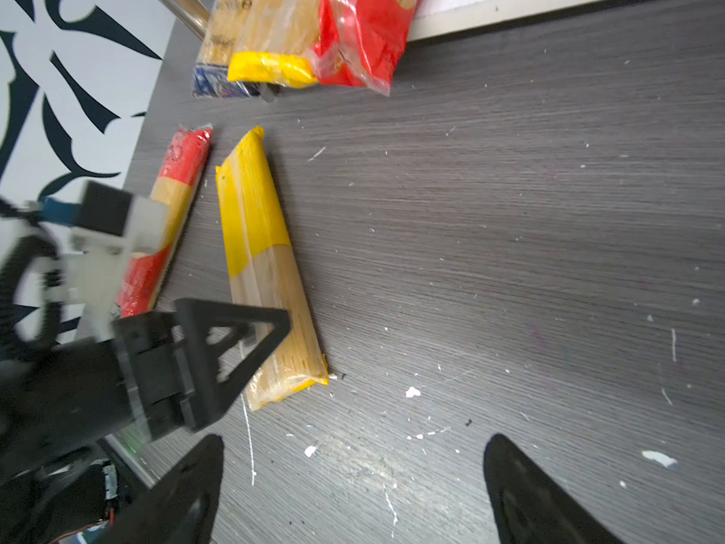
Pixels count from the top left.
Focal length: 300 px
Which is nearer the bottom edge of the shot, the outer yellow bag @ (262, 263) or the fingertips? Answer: the fingertips
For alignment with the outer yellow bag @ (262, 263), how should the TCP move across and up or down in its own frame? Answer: left 8.8 centimeters, then down 3.4 centimeters
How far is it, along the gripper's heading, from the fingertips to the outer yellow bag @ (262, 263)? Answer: ~20.2 centimeters
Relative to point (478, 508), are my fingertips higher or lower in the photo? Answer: higher
